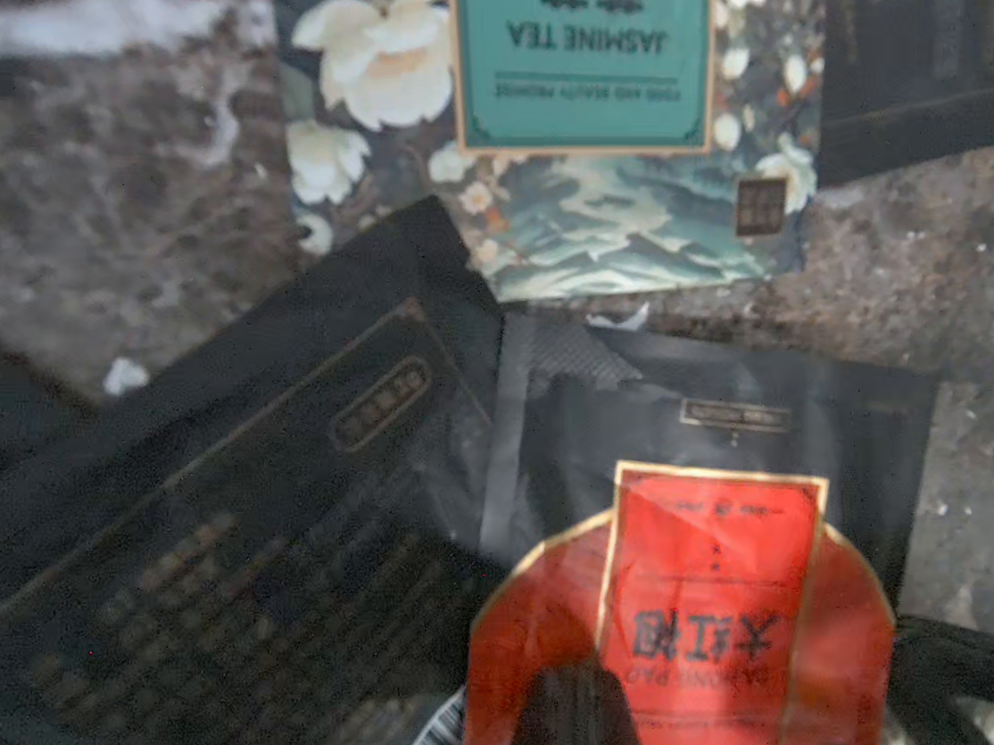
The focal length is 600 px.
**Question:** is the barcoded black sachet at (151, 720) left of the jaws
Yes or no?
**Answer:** yes

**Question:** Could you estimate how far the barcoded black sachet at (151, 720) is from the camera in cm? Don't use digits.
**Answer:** seven centimetres

